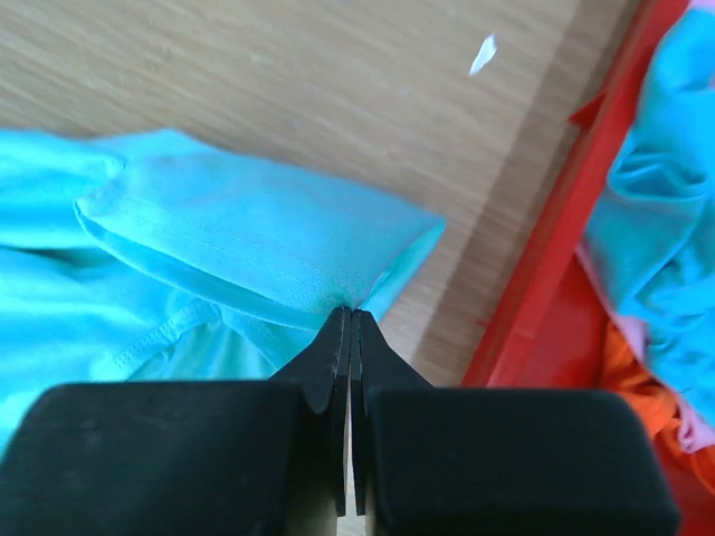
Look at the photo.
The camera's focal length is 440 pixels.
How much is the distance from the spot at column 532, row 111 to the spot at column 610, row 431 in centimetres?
roughly 29.9 cm
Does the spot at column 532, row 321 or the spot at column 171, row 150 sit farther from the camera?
the spot at column 171, row 150
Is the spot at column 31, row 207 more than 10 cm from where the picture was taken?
yes
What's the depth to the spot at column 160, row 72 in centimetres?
roughly 27.7 cm
